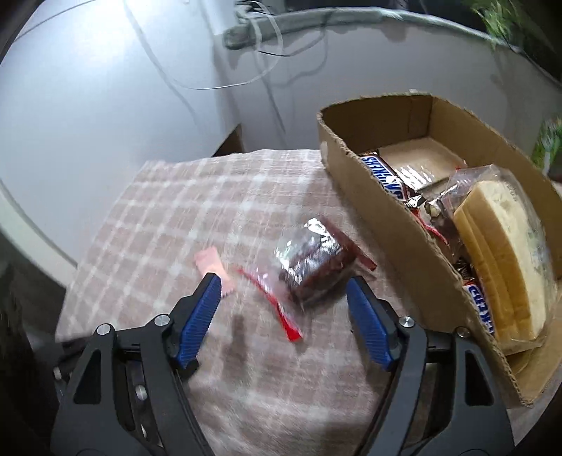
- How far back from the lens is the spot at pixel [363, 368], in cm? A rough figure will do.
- 10 cm.
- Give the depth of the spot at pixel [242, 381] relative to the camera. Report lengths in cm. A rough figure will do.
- 11 cm.
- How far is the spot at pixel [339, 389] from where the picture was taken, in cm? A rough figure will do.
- 9 cm.
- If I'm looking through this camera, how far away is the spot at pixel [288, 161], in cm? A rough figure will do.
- 23 cm.
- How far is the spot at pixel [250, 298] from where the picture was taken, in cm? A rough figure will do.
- 14 cm.
